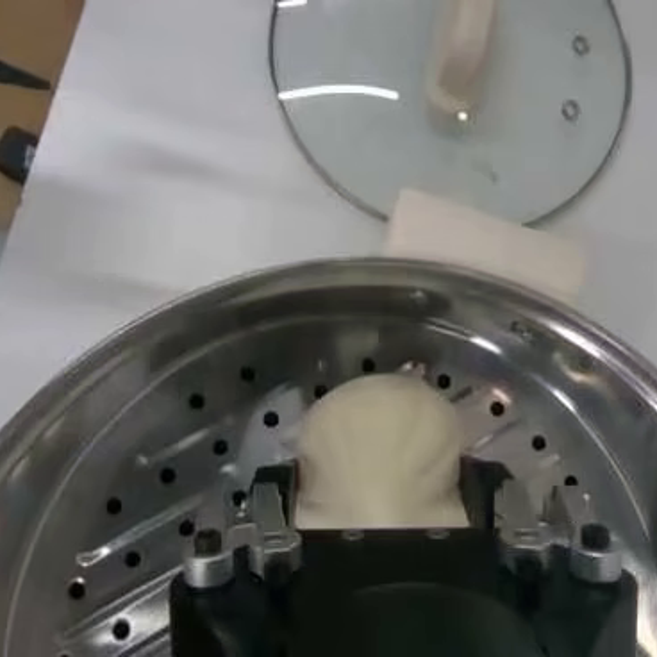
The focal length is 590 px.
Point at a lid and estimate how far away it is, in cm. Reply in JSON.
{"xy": [454, 99], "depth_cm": 41.4}
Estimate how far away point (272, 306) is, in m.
0.22
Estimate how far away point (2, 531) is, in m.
0.21
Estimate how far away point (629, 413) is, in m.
0.22
